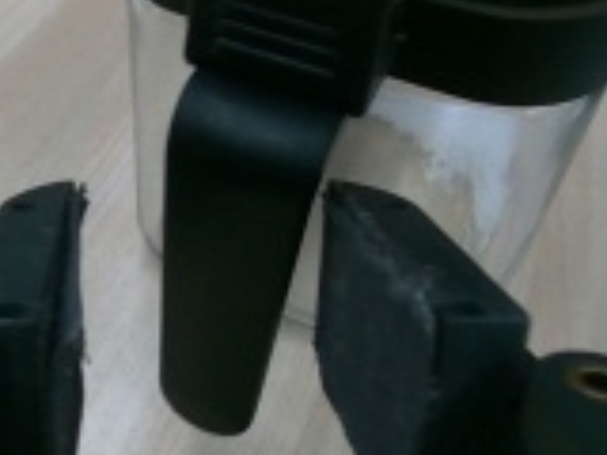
**Question:** At what distance from the camera does the spot at (183, 324) appear?
1: 11.0 cm
2: 4.4 cm
3: 6.9 cm
**Answer:** 1: 11.0 cm

**Question:** What's the camera's distance to the spot at (343, 51)?
1: 9.4 cm
2: 18.3 cm
**Answer:** 1: 9.4 cm

**Question:** If I drew a straight line from the spot at (343, 51) to the spot at (335, 445), how long would it be?
1: 4.0 cm
2: 8.2 cm
**Answer:** 2: 8.2 cm

**Question:** Estimate the distance between the camera and the spot at (426, 407).
1: 15.7 cm
2: 7.5 cm
3: 32.6 cm
**Answer:** 2: 7.5 cm

**Question:** The spot at (301, 418) is how far from the camera?
1: 15.4 cm
2: 22.5 cm
**Answer:** 1: 15.4 cm

